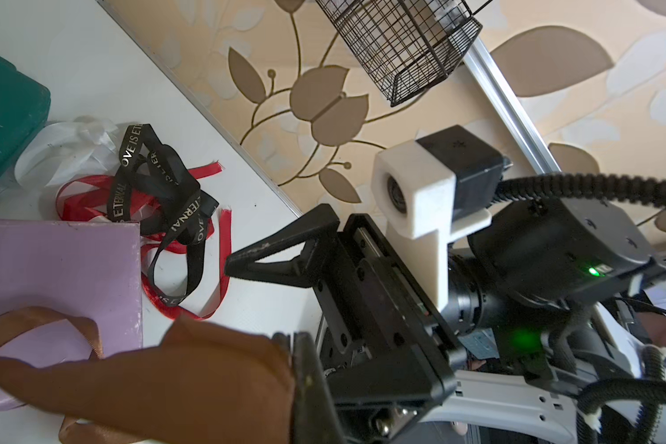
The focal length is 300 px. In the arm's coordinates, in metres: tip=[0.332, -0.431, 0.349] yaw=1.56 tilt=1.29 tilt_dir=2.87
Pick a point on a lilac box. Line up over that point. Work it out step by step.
Lilac box: pixel (67, 267)
Where the gripper would land: (58, 422)
Error right in the picture ≈ -0.054 m, after correcting for the viewing angle (in raw pixels, the point is right of the landing spot)
Error up in the picture ≈ 0.096 m
Picture right, in the arm's axes = (cos(yaw), sin(yaw)) = (cos(1.56), sin(1.56)) = (0.011, 1.000)
Picture up, in the arm's axes = (-sin(yaw), cos(yaw)) = (-1.000, 0.011)
Move = error right × picture right + error up × picture up = -0.054 × (0.011, 1.000) + 0.096 × (-1.000, 0.011) = (-0.097, -0.053) m
New position = tip + move = (0.332, -0.431) + (-0.097, -0.053) = (0.235, -0.484) m
Length of the move = √((-0.097)² + (-0.053)²) = 0.111 m
Already lined up (within 0.02 m)? 0.111 ≥ 0.02, so no
